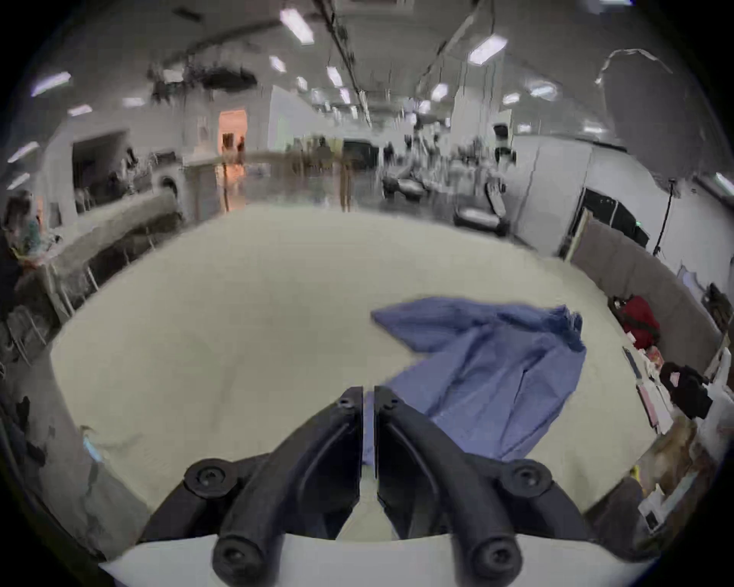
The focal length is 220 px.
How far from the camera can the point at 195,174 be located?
151.2 centimetres

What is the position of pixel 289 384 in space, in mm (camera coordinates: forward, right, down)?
(237, -93, 108)

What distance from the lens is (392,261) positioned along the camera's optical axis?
52.4cm

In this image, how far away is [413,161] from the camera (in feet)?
10.333

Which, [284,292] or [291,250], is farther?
[291,250]

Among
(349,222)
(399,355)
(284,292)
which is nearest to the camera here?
(399,355)

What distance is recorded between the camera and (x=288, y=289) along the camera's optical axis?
38.7cm

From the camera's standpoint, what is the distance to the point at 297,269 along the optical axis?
0.447 m

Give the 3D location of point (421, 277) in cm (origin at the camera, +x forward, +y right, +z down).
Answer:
(48.1, 12.2, -3.8)

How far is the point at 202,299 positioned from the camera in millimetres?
328

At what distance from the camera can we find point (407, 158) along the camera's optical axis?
10.328ft

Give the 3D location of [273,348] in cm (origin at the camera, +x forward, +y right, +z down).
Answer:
(27.5, -12.9, 7.4)

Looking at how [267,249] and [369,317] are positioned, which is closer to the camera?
[369,317]

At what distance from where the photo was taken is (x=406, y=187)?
3.308m

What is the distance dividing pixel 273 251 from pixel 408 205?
293.4cm

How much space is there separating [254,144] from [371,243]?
7.040m

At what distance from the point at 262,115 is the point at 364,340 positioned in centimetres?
730.3

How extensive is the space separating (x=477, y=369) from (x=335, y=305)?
0.248 metres

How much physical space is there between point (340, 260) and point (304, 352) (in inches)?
10.75

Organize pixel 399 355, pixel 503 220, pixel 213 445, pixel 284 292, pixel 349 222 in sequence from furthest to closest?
pixel 503 220 → pixel 349 222 → pixel 284 292 → pixel 399 355 → pixel 213 445

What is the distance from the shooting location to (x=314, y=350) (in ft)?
0.934

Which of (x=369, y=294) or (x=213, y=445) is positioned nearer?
(x=213, y=445)

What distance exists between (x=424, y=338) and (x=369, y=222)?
548 mm
